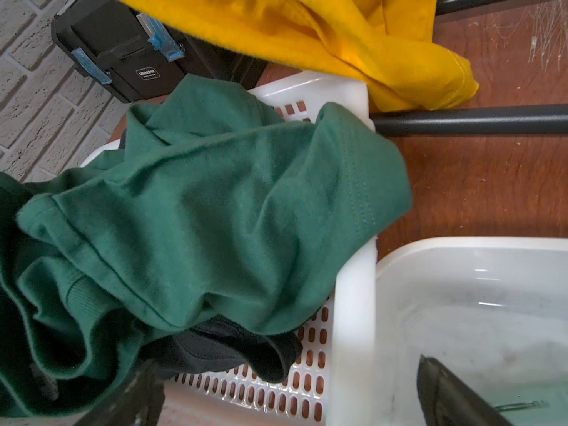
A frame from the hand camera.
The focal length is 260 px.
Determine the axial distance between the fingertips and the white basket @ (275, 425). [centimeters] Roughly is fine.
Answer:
5 cm.
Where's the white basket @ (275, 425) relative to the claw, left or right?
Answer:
Left.
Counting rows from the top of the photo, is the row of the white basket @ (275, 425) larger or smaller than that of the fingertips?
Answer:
Larger.
